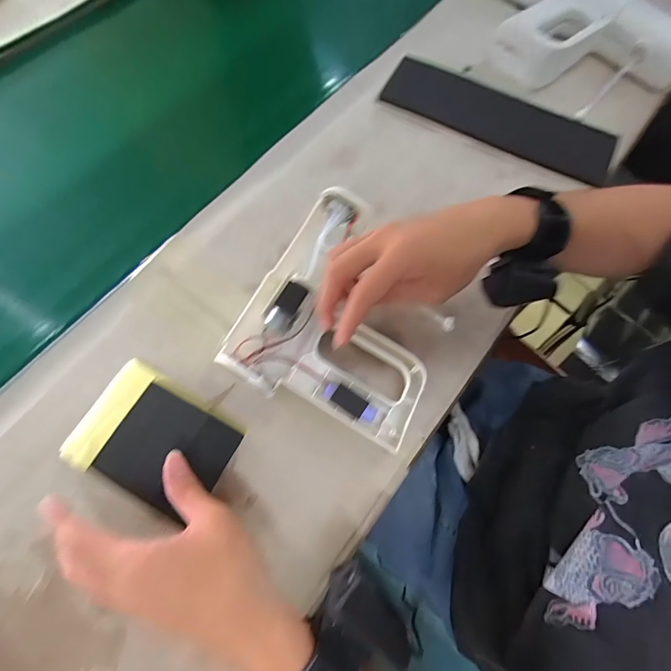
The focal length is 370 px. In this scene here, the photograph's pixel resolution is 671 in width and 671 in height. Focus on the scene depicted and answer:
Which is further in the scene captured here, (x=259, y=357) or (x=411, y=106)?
(x=411, y=106)

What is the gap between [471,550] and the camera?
0.385 metres

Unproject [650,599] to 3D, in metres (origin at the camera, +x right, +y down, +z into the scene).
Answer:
(0.233, 0.195, 0.277)

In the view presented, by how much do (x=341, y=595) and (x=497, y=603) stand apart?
21.0 cm

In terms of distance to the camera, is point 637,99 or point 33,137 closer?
point 637,99

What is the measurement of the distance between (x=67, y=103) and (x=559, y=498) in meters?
1.034

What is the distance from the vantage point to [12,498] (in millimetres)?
318

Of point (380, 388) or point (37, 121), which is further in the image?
point (37, 121)

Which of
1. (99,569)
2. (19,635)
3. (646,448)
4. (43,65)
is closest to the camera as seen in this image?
(99,569)

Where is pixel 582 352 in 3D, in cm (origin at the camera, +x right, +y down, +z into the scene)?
(76.7, 5.3, 116.5)

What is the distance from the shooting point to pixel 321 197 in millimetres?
393

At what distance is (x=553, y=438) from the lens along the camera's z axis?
0.401 meters

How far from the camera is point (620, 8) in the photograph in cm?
47.7

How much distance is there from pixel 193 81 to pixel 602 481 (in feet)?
3.174

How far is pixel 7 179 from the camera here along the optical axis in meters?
0.808

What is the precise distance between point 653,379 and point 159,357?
48.1 cm

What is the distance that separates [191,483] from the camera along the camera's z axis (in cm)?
27.8

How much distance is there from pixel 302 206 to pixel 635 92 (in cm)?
47.0

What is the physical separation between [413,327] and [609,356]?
41.18 inches

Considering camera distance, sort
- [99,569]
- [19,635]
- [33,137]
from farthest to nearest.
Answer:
1. [33,137]
2. [19,635]
3. [99,569]

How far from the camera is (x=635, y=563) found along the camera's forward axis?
29.3 cm

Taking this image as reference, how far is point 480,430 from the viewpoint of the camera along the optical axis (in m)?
0.435

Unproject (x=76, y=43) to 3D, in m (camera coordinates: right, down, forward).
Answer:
(-0.457, -0.514, 0.661)
